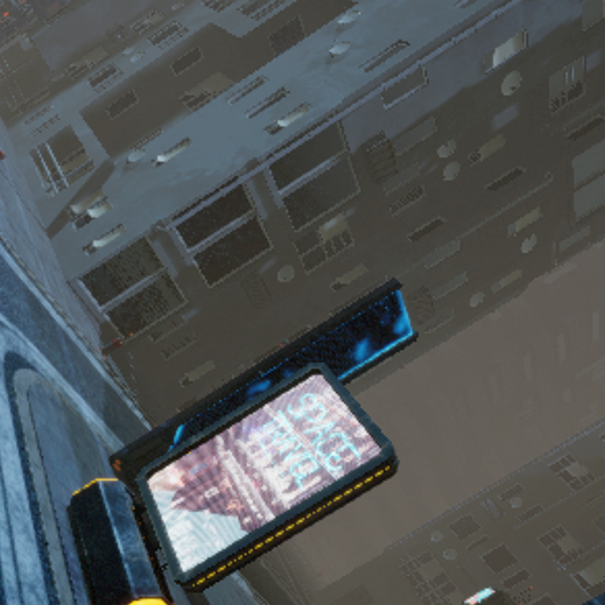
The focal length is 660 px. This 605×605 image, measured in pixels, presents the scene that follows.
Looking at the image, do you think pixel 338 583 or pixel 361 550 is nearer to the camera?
pixel 338 583

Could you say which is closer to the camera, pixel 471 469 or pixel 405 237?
pixel 405 237

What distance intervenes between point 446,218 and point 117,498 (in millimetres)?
18466

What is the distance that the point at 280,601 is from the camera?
2004cm

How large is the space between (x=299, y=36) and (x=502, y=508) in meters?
24.8

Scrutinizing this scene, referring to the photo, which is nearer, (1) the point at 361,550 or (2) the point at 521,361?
(2) the point at 521,361

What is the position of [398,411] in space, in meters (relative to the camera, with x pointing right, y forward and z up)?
(7.16, 52.43, -8.72)

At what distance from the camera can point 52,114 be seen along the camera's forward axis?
26677mm

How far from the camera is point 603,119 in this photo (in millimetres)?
24695

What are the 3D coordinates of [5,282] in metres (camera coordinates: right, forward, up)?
(-5.22, 11.11, 0.34)

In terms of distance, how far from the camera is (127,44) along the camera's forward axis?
1136 inches

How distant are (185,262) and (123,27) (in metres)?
15.5

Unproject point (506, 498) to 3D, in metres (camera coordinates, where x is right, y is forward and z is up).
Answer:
(10.52, 36.00, -10.54)

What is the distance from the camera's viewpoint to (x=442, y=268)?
78.2 ft

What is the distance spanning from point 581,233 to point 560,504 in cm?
1437

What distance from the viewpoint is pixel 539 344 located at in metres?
55.6

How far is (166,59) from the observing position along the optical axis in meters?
26.6

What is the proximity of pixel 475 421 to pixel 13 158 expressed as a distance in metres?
44.8

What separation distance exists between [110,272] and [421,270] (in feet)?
34.6

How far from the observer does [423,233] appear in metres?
23.7

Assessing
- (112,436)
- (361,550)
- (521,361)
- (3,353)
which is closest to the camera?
(3,353)

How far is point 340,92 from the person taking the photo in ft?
63.0

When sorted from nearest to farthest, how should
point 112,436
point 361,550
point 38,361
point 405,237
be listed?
point 38,361 → point 112,436 → point 405,237 → point 361,550
